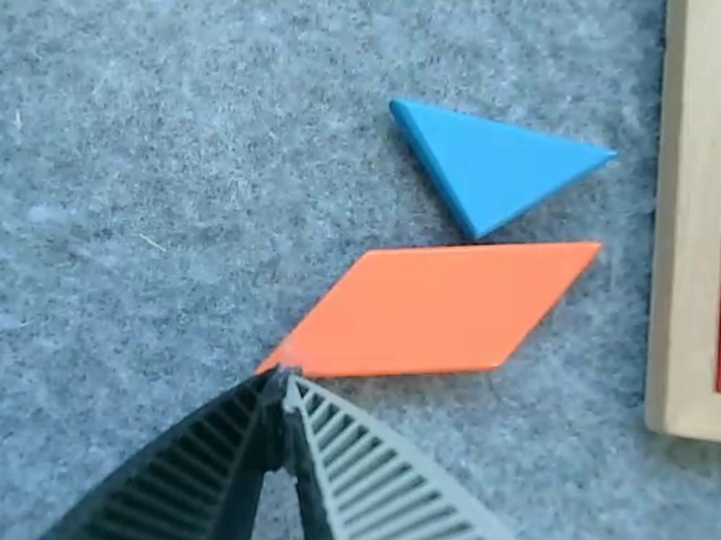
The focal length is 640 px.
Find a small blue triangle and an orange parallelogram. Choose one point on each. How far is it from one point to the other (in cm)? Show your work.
Small blue triangle: pixel (490, 170), depth ≈ 13.0 cm
Orange parallelogram: pixel (412, 311), depth ≈ 12.7 cm
Offset across the image ≈ 3.3 cm
Depth offset = 13.0 − 12.7 = 0.3 cm
Straight-line distance = √(offset across the image² + depth offset²) = √(3.3² + 0.3²) = 3.3 cm
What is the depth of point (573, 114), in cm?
14.1
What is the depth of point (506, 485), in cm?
13.3
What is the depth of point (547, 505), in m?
0.13
